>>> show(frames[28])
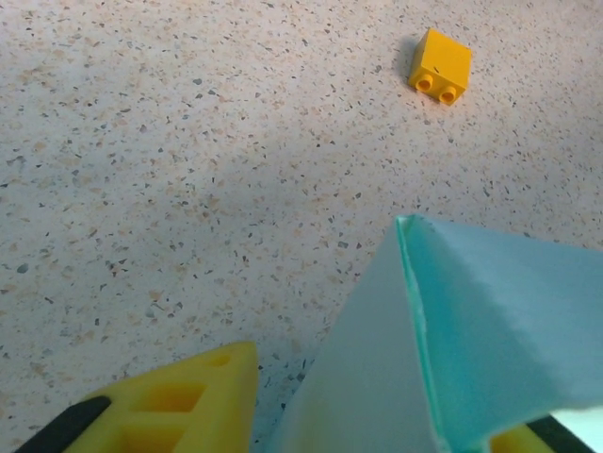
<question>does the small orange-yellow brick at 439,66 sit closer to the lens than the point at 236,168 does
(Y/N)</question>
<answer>N</answer>
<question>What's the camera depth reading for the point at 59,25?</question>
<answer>16.9 cm</answer>
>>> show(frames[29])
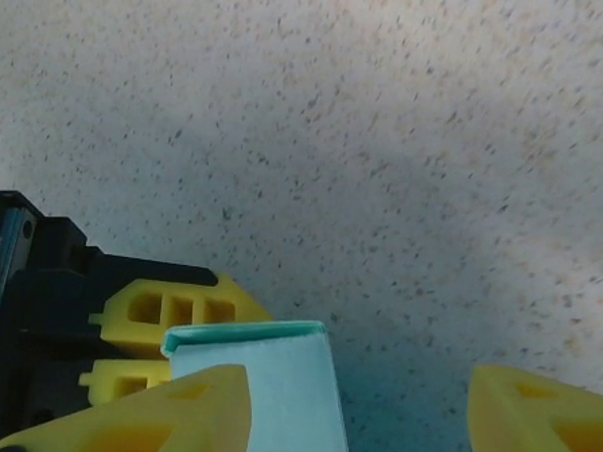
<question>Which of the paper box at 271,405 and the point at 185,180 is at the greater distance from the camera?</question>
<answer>The point at 185,180</answer>
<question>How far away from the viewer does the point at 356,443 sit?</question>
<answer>22.2 cm</answer>
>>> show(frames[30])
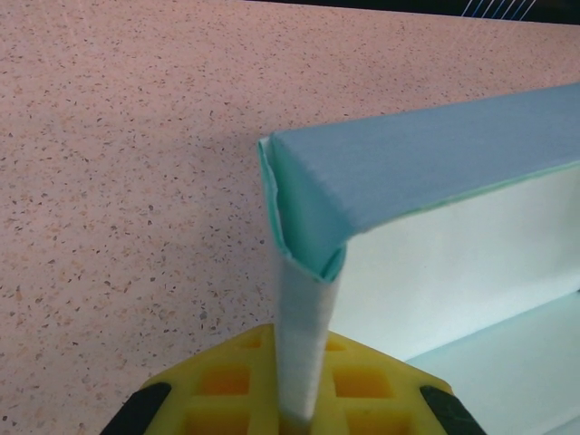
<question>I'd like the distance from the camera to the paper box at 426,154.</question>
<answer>6.2 cm</answer>
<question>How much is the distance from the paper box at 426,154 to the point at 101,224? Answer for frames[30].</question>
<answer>22.3 cm</answer>
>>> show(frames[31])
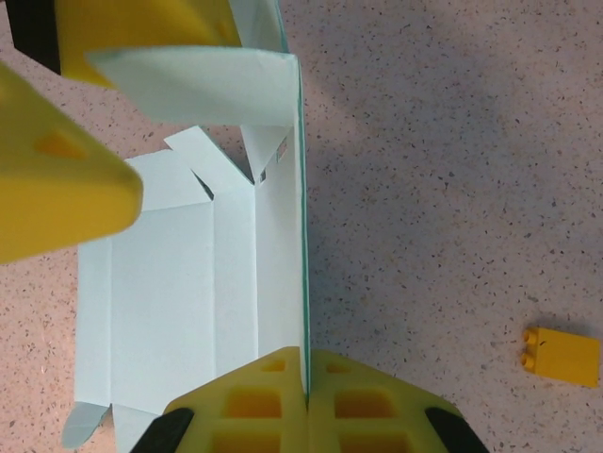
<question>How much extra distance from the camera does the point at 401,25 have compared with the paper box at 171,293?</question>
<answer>9.5 cm</answer>
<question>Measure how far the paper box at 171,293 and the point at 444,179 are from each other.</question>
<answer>21.8 cm</answer>
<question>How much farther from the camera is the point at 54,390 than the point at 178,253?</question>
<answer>6.2 cm</answer>
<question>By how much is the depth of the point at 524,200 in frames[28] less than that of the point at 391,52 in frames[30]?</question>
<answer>19.1 cm</answer>
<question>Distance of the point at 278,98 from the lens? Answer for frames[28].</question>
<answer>18.9 cm</answer>
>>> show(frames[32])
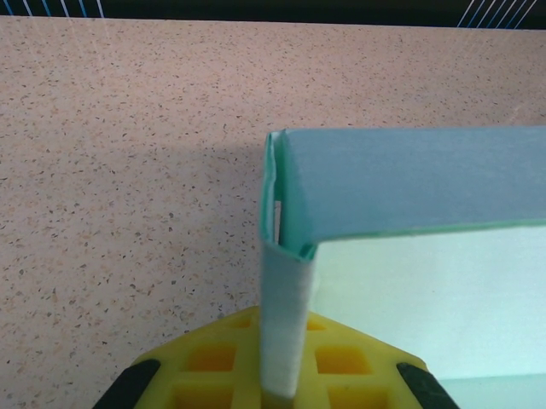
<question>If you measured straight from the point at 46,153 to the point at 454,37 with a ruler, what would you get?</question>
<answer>51.7 cm</answer>
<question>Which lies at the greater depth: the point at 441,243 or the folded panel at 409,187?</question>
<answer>The point at 441,243</answer>
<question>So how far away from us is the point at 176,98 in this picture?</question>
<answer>31.6 cm</answer>
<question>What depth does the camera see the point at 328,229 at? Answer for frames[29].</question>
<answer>25.1 cm</answer>
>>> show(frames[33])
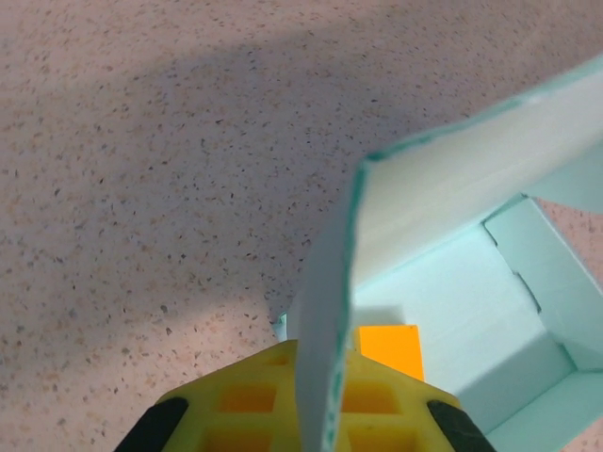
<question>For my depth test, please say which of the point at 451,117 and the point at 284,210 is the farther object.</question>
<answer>The point at 451,117</answer>
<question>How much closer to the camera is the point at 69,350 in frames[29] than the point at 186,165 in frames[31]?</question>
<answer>4.3 cm</answer>
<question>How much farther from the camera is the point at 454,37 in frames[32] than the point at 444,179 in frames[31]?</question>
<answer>17.3 cm</answer>
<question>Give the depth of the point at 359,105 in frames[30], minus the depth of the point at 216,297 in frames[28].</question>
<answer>20.1 cm</answer>
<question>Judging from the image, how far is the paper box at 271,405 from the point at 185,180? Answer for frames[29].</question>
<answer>19.1 cm</answer>
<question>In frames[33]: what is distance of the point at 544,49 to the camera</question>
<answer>30.8 cm</answer>
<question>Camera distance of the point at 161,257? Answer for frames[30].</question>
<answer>22.5 cm</answer>
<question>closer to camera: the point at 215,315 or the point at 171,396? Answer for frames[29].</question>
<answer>The point at 171,396</answer>
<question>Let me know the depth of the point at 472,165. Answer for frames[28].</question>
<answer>21.1 cm</answer>
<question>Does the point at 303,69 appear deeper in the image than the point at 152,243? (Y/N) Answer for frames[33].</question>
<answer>Y</answer>
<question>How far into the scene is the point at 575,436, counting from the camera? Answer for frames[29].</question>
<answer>7.0 cm</answer>
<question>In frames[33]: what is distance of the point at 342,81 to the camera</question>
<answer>26.3 cm</answer>
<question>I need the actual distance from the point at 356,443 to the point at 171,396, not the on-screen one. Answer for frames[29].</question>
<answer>16.0 cm</answer>
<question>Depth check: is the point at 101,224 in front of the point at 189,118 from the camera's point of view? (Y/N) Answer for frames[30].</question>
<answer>Y</answer>
